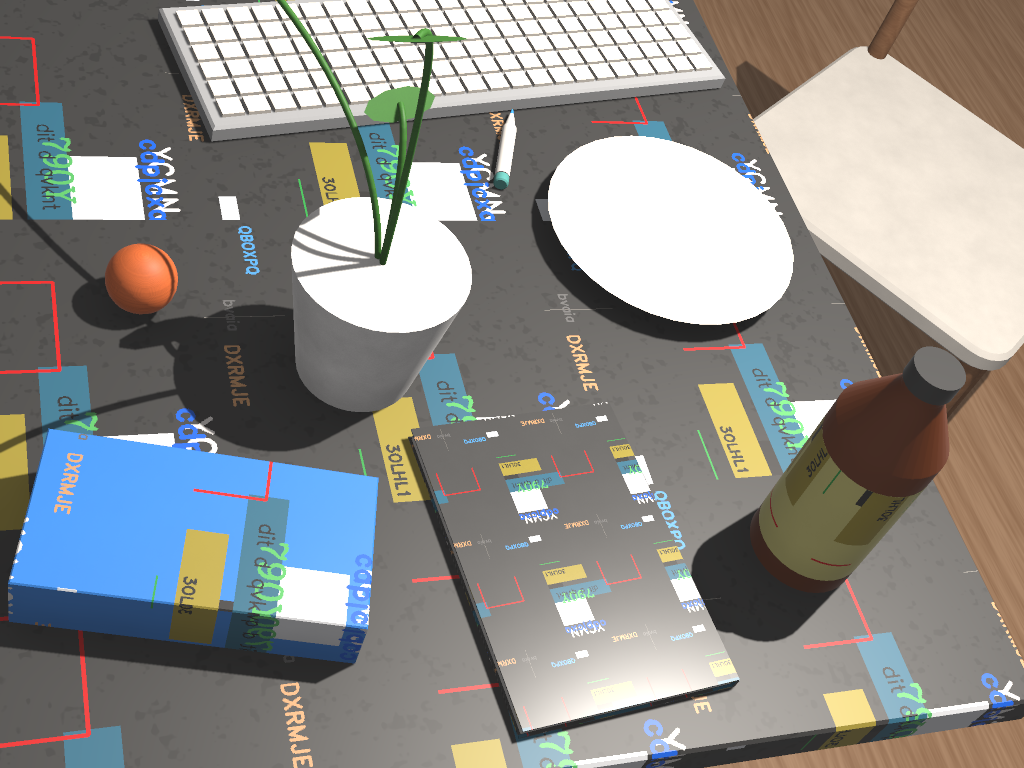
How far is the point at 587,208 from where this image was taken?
101.0cm

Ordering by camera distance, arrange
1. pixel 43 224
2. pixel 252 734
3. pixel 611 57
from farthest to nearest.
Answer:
pixel 611 57, pixel 43 224, pixel 252 734

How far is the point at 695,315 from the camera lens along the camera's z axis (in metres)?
0.96

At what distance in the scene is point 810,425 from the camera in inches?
37.16

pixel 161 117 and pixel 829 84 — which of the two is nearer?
pixel 161 117

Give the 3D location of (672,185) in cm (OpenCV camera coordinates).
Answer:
(12.1, -15.0, 105.3)

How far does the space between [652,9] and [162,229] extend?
491mm

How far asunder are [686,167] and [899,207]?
787 millimetres

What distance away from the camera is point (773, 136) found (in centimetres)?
178.3

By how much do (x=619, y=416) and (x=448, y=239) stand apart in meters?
0.17

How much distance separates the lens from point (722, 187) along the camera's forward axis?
1.06 meters

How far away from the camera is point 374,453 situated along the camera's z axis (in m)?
0.83

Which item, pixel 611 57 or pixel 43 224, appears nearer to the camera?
pixel 43 224

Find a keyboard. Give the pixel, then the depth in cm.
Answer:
[482,73], 106.3 cm

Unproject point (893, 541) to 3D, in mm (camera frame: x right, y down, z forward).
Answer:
(246, 102, 899)

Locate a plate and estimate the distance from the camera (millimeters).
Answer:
(670, 230), 1024 millimeters

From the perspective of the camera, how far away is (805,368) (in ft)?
3.21

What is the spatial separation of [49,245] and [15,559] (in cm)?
25.3

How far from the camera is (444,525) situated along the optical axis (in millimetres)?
813
